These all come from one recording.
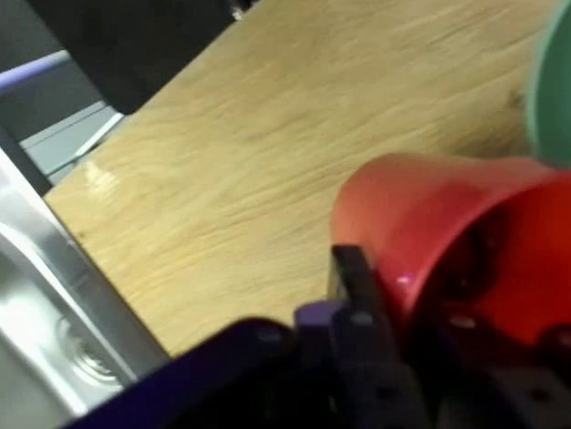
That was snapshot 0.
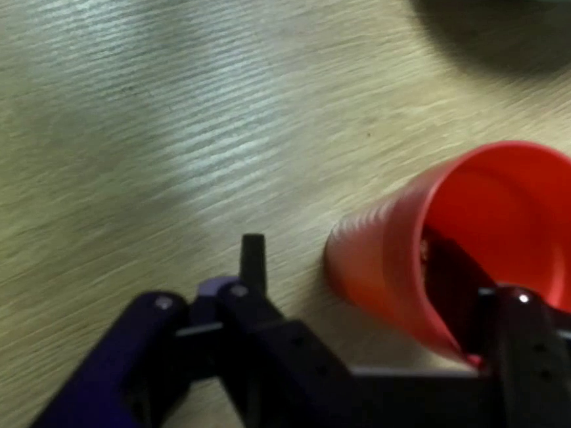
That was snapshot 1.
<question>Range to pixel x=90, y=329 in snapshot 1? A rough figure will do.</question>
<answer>Maybe 22 cm.</answer>
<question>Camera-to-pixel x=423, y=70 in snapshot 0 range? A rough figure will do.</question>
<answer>34 cm, roughly.</answer>
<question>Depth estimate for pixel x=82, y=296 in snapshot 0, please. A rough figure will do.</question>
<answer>I'd estimate 53 cm.</answer>
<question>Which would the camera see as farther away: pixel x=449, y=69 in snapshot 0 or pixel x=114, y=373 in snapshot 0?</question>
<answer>Pixel x=114, y=373 in snapshot 0 is more distant.</answer>
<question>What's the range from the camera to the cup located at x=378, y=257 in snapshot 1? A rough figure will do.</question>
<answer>17 cm.</answer>
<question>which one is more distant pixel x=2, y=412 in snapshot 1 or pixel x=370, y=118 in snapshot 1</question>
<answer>That's pixel x=370, y=118 in snapshot 1.</answer>
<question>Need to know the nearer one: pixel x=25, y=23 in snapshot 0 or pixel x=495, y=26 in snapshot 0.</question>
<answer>Should be pixel x=495, y=26 in snapshot 0.</answer>
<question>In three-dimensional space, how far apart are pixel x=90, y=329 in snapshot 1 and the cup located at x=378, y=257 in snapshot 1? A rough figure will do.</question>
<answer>Somewhere around 14 cm.</answer>
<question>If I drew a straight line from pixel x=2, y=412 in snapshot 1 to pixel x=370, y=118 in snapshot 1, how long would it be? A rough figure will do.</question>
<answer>I'd say 23 cm.</answer>
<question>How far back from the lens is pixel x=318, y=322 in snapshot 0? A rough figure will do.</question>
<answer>Approximately 14 cm.</answer>
